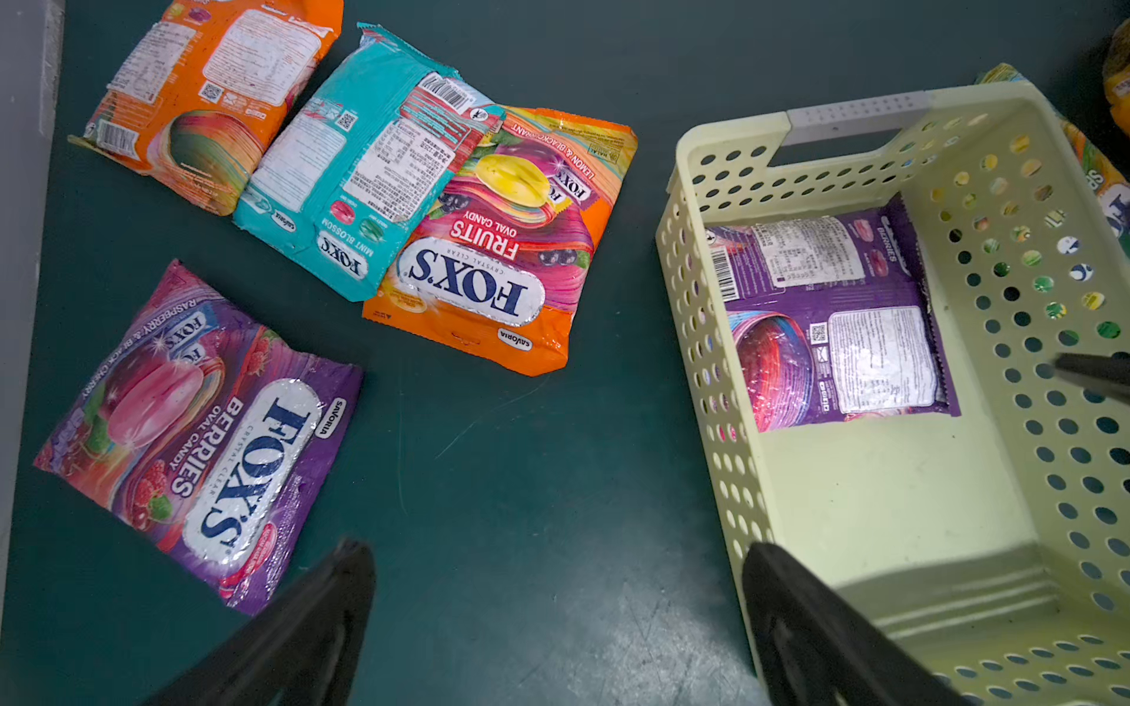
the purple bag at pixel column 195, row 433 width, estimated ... 142 millimeters
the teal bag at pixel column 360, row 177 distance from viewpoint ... 253 millimeters
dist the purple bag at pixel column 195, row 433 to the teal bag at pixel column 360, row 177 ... 167 millimeters
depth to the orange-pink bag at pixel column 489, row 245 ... 252 millimeters
